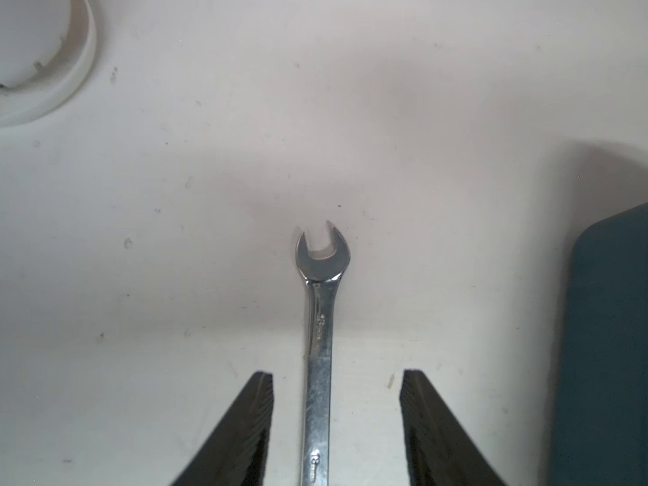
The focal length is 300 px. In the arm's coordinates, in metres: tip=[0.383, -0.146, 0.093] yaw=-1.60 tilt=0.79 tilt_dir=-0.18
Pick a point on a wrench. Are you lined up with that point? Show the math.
Wrench: at (322, 273)
Spot straight below the gripper: (319, 353)
Offset right in the image ≈ 0.001 m
Offset up in the image ≈ 0.042 m
Image right, in the arm's axes = (cos(yaw), sin(yaw)) = (cos(-1.60), sin(-1.60)) = (-0.029, -1.000)
Image up, in the arm's axes = (-sin(yaw), cos(yaw)) = (1.000, -0.029)
Move = offset right × image right + offset up × image up = 0.001 × (-0.029, -1.000) + 0.042 × (1.000, -0.029) = (0.042, -0.002) m
New position = tip + move = (0.383, -0.146) + (0.042, -0.002) = (0.425, -0.148) m
Distance to move = √(0.042² + (-0.002)²) = 0.042 m
Lined up (within 0.02 m)? 0.042 ≥ 0.02, so no
